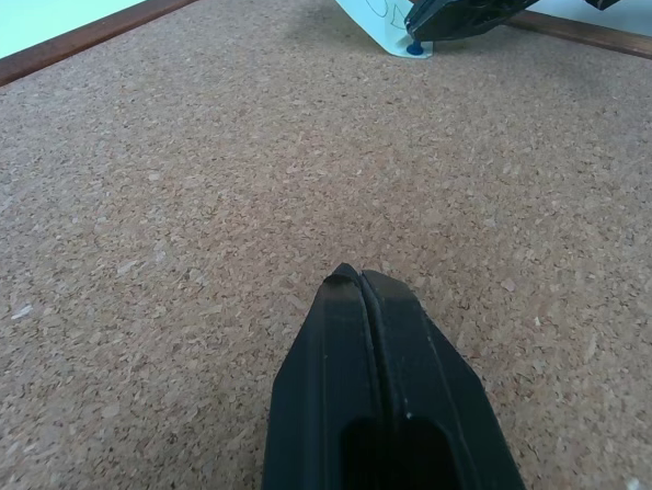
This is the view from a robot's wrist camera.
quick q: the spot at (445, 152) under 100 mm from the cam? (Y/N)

N.

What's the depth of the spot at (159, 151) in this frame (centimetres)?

14.3 cm.

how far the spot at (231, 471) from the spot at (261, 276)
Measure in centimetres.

4.5 cm.

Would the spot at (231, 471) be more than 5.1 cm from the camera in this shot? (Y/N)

Y.

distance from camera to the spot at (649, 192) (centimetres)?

13.1 cm.

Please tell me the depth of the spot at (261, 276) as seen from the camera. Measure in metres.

0.109 m.

